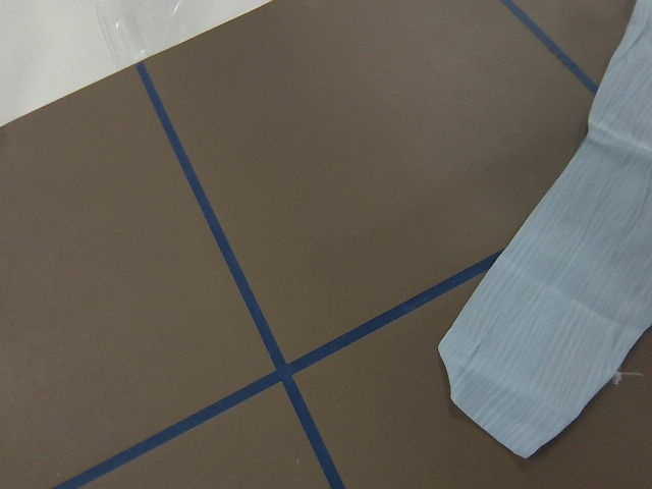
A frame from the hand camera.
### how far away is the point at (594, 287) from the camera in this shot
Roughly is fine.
40 cm

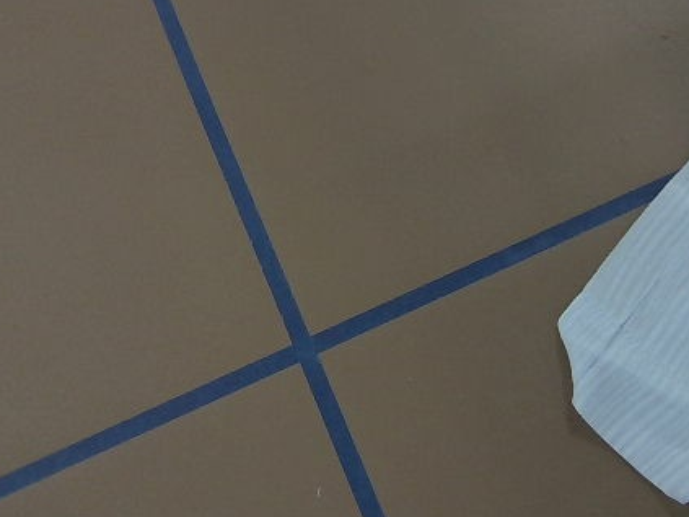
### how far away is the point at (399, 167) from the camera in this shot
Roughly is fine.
42 cm

